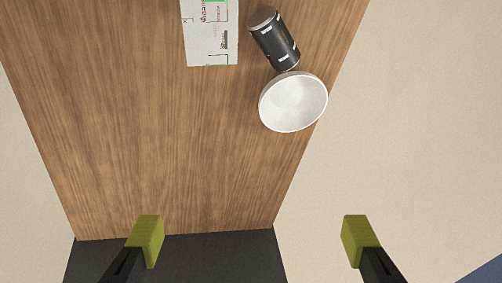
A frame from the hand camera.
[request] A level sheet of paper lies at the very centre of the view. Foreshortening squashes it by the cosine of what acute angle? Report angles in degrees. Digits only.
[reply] 45
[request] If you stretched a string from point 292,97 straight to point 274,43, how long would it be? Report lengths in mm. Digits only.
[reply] 201
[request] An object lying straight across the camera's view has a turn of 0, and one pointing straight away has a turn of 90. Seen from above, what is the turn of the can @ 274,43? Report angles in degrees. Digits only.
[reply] 58
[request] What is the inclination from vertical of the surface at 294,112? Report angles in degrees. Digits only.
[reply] 54
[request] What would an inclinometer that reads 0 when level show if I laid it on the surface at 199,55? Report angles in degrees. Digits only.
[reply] 0
